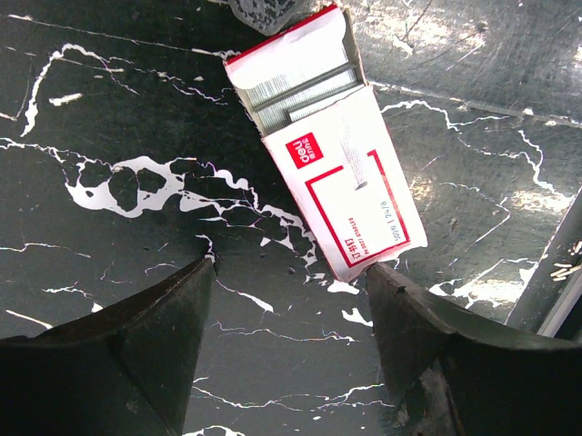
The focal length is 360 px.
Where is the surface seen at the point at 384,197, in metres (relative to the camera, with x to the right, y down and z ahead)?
(0.033, -0.009, 0.129)

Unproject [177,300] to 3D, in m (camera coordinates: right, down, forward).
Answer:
(-0.034, 0.024, 0.105)

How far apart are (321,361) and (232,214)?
0.306 ft

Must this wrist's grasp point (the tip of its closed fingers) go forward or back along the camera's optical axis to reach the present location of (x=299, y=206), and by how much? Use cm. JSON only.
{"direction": "back", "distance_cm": 1.9}

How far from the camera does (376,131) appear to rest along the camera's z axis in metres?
0.118

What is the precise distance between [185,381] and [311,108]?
0.098m

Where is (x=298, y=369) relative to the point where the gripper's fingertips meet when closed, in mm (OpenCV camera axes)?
(5, 58, 34)

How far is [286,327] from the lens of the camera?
0.170 m

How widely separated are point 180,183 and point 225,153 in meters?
0.021

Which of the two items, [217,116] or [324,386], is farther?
[324,386]

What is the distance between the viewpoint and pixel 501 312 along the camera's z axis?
17.3 centimetres

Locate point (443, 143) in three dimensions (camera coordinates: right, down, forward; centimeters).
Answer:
(5.7, -2.9, 13.3)

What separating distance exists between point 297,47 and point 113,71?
0.061 meters

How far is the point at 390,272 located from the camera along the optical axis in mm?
126

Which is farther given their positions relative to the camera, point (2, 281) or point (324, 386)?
point (324, 386)

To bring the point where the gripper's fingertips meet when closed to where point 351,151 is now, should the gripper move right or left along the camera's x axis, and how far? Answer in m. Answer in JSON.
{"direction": "right", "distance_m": 0.022}

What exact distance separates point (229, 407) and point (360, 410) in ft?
0.244

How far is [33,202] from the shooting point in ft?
0.441

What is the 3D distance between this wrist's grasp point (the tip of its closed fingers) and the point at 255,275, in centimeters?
1.6

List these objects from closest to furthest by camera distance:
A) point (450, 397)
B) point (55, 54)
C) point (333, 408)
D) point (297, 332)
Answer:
point (450, 397) < point (55, 54) < point (297, 332) < point (333, 408)

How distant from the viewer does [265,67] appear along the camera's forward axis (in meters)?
0.109

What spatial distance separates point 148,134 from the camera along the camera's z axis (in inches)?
4.95

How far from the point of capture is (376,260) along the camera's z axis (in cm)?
14.1

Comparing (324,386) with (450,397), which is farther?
(324,386)

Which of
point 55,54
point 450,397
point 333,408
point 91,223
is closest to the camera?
point 450,397

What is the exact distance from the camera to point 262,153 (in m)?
0.131

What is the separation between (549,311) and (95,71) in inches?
9.70
